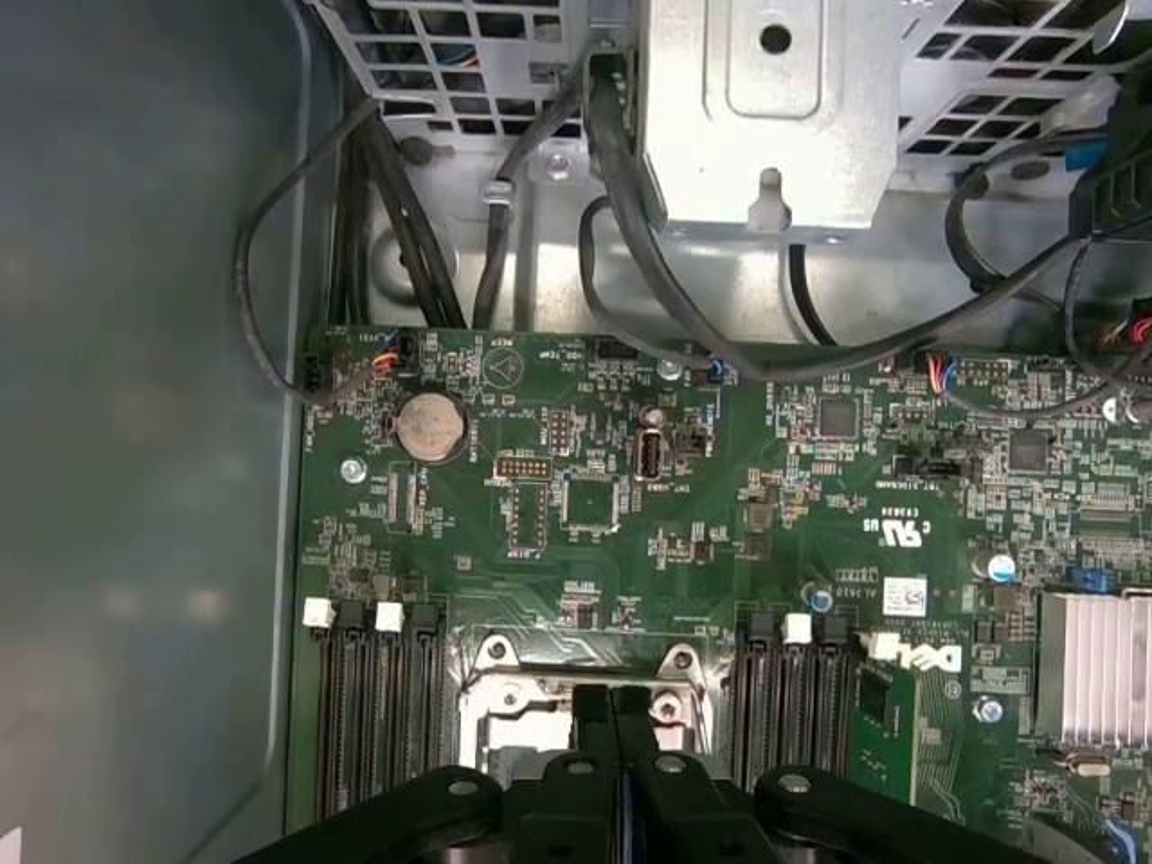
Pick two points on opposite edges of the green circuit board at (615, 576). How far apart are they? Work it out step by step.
Real span ≈ 22.4 cm
Edge pixels: (300, 557), (1038, 603)
Span in pixels = sqrt((1038 - 300)^2 + (603 - 557)^2) = 739 px
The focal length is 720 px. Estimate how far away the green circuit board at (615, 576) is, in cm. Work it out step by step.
Depth = focal length * real span / span in pixels = 720 * 22.4 / 739 = 21.8 cm
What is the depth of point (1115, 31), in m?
0.148
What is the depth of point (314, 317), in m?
0.222
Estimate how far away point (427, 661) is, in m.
0.212
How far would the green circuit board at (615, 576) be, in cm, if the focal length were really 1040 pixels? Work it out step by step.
Depth = focal length * real span / span in pixels = 1040 * 22.4 / 739 = 31.5 cm
